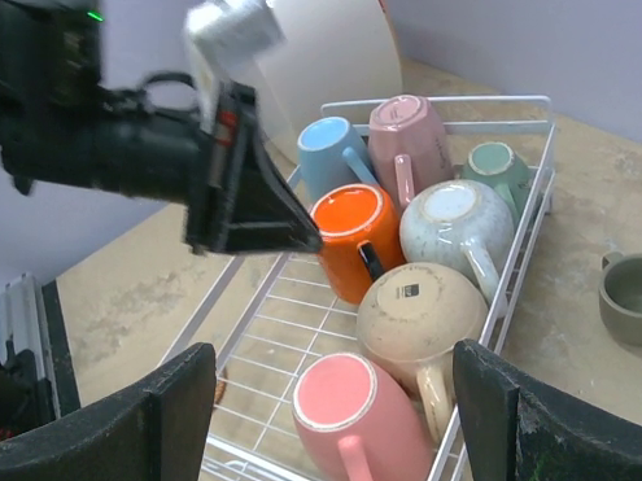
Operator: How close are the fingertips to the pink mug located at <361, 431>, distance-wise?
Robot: 16.7 centimeters
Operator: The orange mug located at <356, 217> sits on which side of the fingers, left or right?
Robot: right
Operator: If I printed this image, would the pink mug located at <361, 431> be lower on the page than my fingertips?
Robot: yes
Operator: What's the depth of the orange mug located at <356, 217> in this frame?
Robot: 45.2 centimeters
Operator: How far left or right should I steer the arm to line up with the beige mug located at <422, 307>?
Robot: 6.1 centimeters to the right
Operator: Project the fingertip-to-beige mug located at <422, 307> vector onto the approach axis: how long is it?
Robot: 13.4 centimeters
